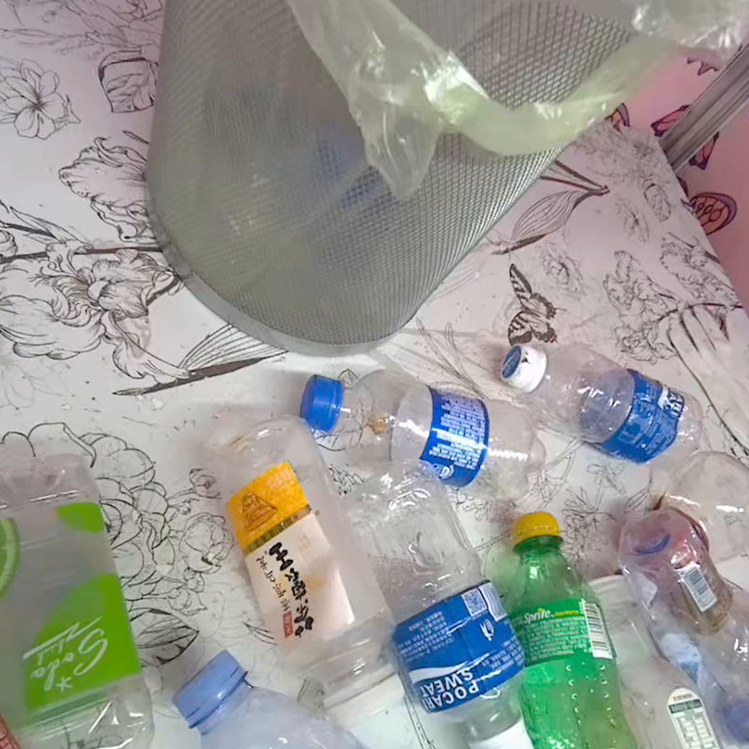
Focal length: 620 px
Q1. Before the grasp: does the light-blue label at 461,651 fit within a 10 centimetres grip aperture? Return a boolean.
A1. True

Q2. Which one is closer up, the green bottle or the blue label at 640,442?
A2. The green bottle.

